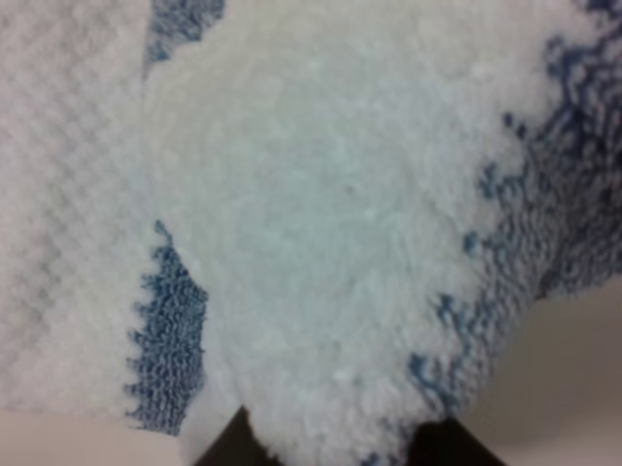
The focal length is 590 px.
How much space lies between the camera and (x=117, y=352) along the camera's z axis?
11.0 cm

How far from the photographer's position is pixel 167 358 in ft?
0.364
